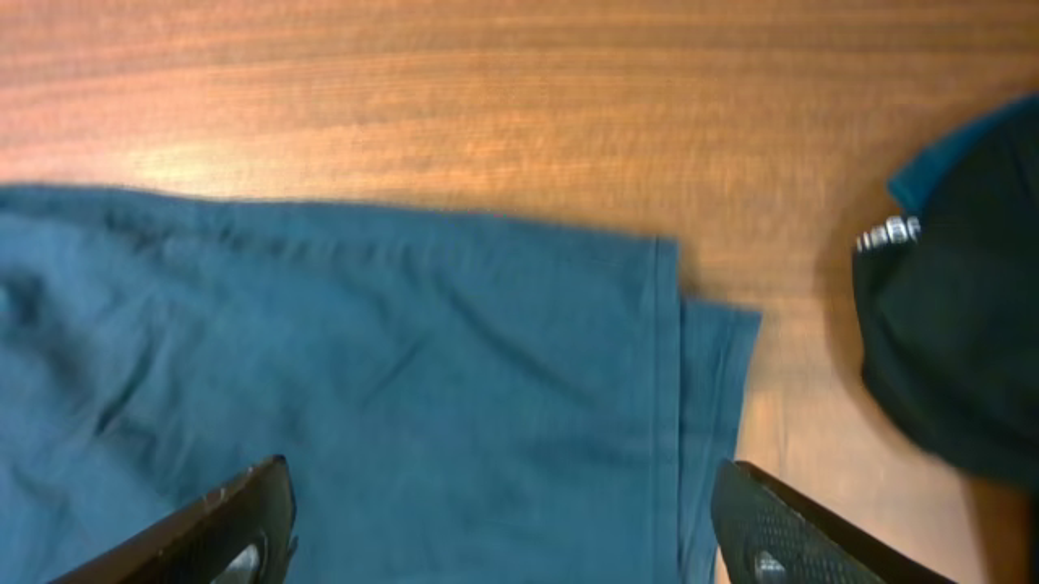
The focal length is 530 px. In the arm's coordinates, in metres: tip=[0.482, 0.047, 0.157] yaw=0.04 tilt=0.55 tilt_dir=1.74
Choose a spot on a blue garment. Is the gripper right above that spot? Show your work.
Blue garment: at (478, 370)
Where the gripper would land: (540, 401)
Gap right in the picture ≈ -0.031 m
Gap up in the picture ≈ 0.014 m
Picture right, in the arm's axes = (cos(yaw), sin(yaw)) = (cos(0.04), sin(0.04)) = (0.999, 0.040)
Picture up, in the arm's axes = (-sin(yaw), cos(yaw)) = (-0.040, 0.999)
Move = gap right * picture right + gap up * picture up = -0.031 * (0.999, 0.040) + 0.014 * (-0.040, 0.999) = (-0.032, 0.013) m
Target = tip + move = (0.482, 0.047) + (-0.032, 0.013) = (0.450, 0.060) m
Distance to move = sqrt((-0.032)^2 + 0.013^2) = 0.035 m
Lined up (within 0.02 m)? 0.035 >= 0.02, so no
